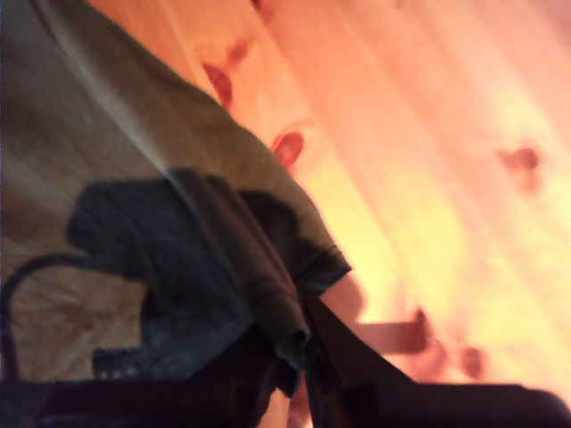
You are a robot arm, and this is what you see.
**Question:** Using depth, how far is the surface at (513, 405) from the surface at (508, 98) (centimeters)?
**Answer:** approx. 26.7 cm

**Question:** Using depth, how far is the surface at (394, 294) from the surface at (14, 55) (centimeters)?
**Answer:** approx. 23.6 cm

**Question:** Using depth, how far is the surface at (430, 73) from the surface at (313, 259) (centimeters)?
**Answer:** approx. 14.9 cm

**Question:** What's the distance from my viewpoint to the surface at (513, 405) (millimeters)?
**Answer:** approx. 53 mm

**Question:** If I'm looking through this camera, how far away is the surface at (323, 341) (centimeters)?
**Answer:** approx. 9.4 cm

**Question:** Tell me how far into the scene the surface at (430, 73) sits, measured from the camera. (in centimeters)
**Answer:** approx. 26.7 cm

